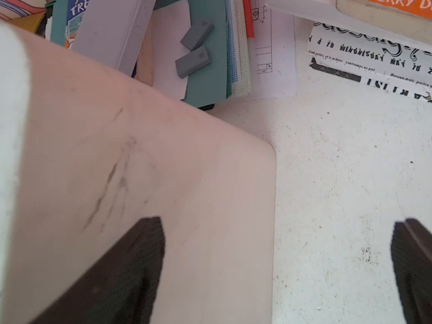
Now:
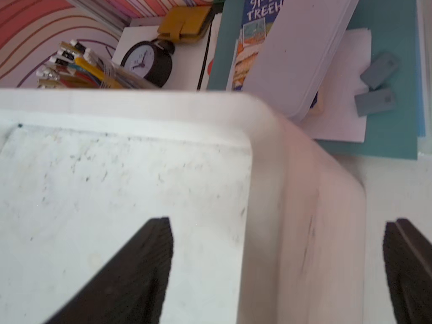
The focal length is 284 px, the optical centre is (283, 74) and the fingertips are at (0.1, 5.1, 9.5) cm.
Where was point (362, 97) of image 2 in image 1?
[181, 59]
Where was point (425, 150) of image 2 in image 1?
[237, 92]
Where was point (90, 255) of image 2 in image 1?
out of view
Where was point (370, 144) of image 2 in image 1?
[191, 98]
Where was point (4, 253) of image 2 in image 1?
out of view
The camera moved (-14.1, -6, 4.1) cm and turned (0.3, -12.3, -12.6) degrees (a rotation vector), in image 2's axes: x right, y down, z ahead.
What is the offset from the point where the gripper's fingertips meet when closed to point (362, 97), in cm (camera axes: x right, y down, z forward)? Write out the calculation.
Same point in image 1: (181, 59)
Lens distortion: small
Without the rotation = (181, 59) rotated by (-0.3, 12.3, 12.6) degrees = (251, 47)
Parallax in x = 251 - 362 = -111 px
Pixels from centre = 251 - 283 = -32 px
Depth = (focal length × move right - pixels from centre × move ahead) / parallax = (284 × (-14.1) - (-32) × 4.1) / (-111) = (-4004.4 - (-131.2)) / (-111) = -3873.2 / (-111) = 34.9 cm
Right of the camera ≈ 9.8 cm
Down from the camera ≈ 2.6 cm
Offset = (right, down, depth) - fingertips = (9.8, 2.6, 34.9) - (0.1, 5.1, 9.5) = (9.7, -2.5, 25.4) cm
Is that point where the fingertips would close? no
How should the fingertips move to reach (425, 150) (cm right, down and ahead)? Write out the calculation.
Same point in image 1: (237, 92)
Lens distortion: small
Without the rotation = (237, 92) rotated by (-0.3, 12.3, 12.6) degrees = (295, 90)
Parallax in x = 295 - 425 = -130 px
Pixels from centre = 295 - 283 = 12 px
Depth = (focal length × move right - pixels from centre × move ahead) / parallax = (284 × (-14.1) - 12 × 4.1) / (-130) = (-4004.4 - 49.2) / (-130) = -4053.6 / (-130) = 31.2 cm
Right of the camera ≈ 15.7 cm
Down from the camera ≈ 7.8 cm
Offset = (right, down, depth) - fingertips = (15.7, 7.8, 31.2) - (0.1, 5.1, 9.5) = (15.6, 2.7, 21.7) cm
Is that point where the fingertips would close? no
